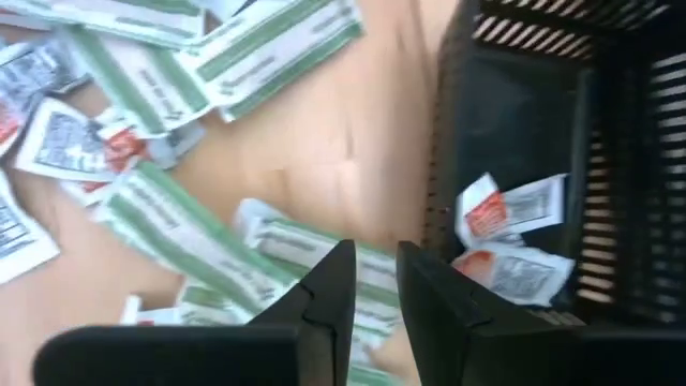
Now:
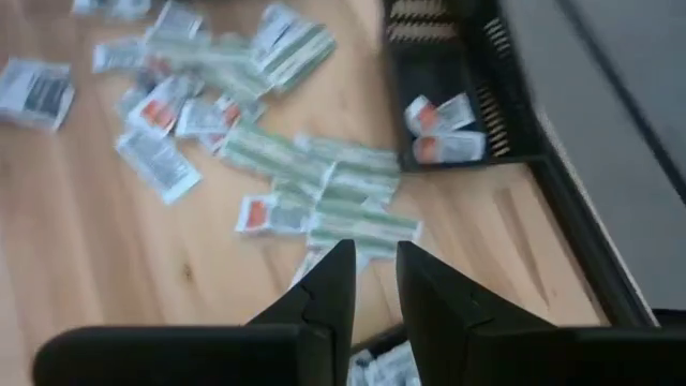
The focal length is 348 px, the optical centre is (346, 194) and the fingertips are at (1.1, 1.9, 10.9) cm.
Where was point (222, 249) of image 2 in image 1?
out of view
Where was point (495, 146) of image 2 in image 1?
[586, 275]
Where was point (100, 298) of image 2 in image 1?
out of view
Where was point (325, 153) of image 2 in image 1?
[285, 253]
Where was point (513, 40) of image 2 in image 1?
out of view
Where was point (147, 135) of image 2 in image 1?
out of view
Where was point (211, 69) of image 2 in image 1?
[98, 44]
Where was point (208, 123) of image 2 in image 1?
[78, 160]
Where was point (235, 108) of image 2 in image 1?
[134, 138]
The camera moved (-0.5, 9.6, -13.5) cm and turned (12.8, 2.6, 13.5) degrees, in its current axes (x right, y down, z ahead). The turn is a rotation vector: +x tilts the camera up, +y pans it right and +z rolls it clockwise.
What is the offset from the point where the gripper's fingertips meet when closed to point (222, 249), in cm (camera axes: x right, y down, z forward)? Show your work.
Match in image 1: out of view, so can't triangulate
Estimated depth ~ 25.0 cm
Right of the camera = (x - centre x) * depth / focal length = (222 - 346) * 25.0 / 348 = -8.9 cm
Down from the camera = (y - centre y) * depth / focal length = (249 - 194) * 25.0 / 348 = 4.0 cm
From the fingertips = (right, down, depth) - fingertips = (-8.9, 4.0, 25.0) - (1.1, 1.9, 10.9) = (-10.0, 2.1, 14.1) cm
Between the fingers? no
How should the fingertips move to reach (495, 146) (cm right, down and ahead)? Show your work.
Match in image 1: (586, 275)
Lens distortion: small
With the camera's turn undone = (586, 275) rotated by (-12.8, -2.6, -13.5) degrees = (599, 297)
Disparity in y = 297 - 146 = 151 px
Pixels from centre = 297 - 194 = 103 px
Depth = (focal length * move down - pixels from centre * move ahead) / disparity = (348 * 9.6 - 103 * (-13.5)) / 151 = (3340.8 - (-1390.5)) / 151 = 4731.3 / 151 = 31.3 cm
Right of the camera = (x - centre x) * depth / focal length = (495 - 346) * 31.3 / 348 = 13.4 cm
Down from the camera = (y - centre y) * depth / focal length = (146 - 194) * 31.3 / 348 = -4.3 cm
From the fingertips = (right, down, depth) - fingertips = (13.4, -4.3, 31.3) - (1.1, 1.9, 10.9) = (12.3, -6.2, 20.4) cm
Between the fingers? no
